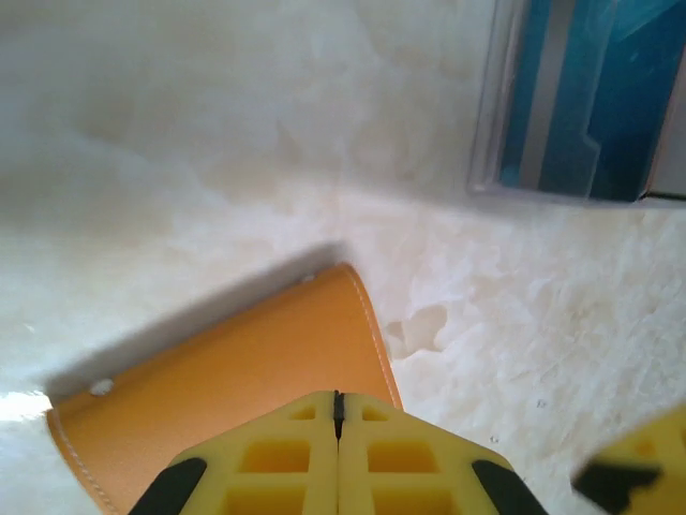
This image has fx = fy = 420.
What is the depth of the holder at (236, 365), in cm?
13.2
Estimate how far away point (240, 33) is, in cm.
12.3
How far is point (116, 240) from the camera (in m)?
0.12
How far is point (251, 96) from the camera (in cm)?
13.0
